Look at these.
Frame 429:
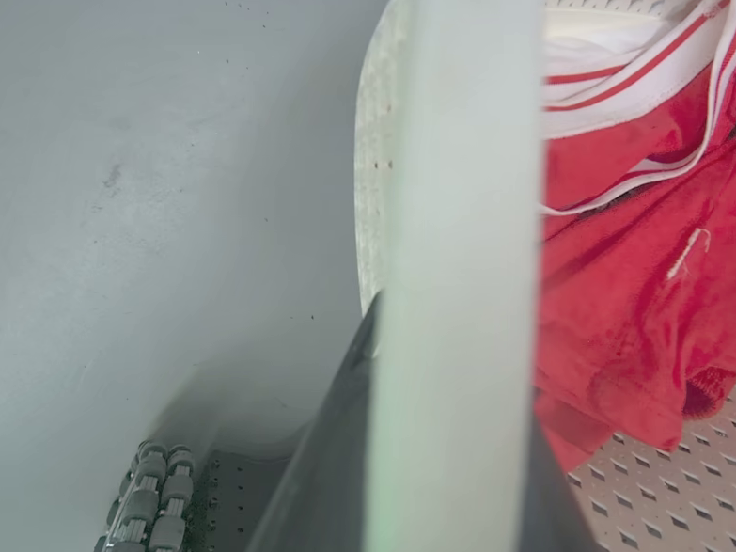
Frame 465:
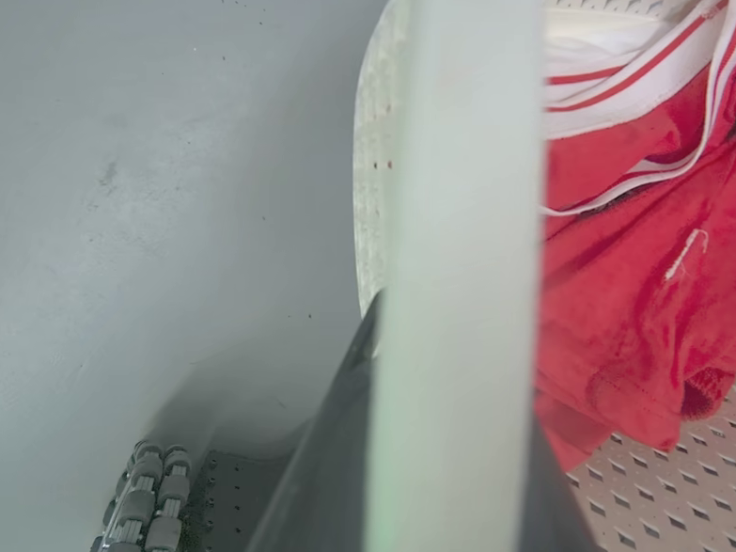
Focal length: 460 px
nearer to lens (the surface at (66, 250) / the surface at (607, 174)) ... The surface at (607, 174)
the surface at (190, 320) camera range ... 32 cm
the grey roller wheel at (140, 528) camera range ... 27 cm
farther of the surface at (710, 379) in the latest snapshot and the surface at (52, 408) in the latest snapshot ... The surface at (52, 408) in the latest snapshot
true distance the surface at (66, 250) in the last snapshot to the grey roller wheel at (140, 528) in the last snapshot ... 16 cm
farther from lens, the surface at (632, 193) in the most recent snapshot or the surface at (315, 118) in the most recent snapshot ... The surface at (315, 118) in the most recent snapshot
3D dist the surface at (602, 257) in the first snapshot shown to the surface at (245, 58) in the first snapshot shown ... 23 cm
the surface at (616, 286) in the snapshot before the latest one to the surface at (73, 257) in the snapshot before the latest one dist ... 31 cm
